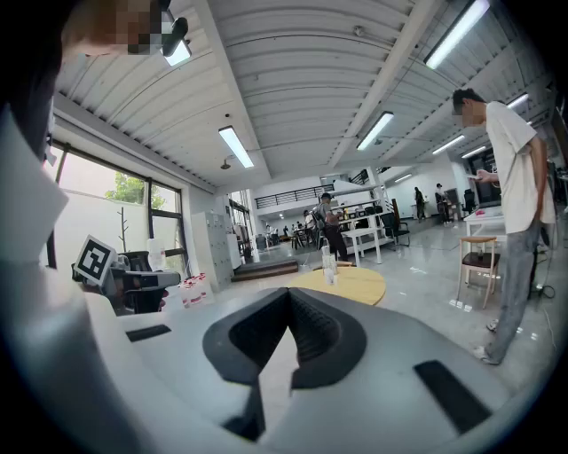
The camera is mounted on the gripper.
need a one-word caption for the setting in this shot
Workspace
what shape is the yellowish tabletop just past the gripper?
Round
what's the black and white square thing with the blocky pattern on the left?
It's a printed fiducial marker, like an ArUco tag.
Relative to the camera, is the spot at (223, 160) farther off than the small container at (330, 276)? Write 1 for yes and 0 for no.
1
Estimate the distance from the camera to the table at (355, 285). Round it.
The table at (355, 285) is at a depth of 2ft.
how about the spot at (249, 176), is it farther than 20ft from the camera
Write 1 for yes and 0 for no.
0
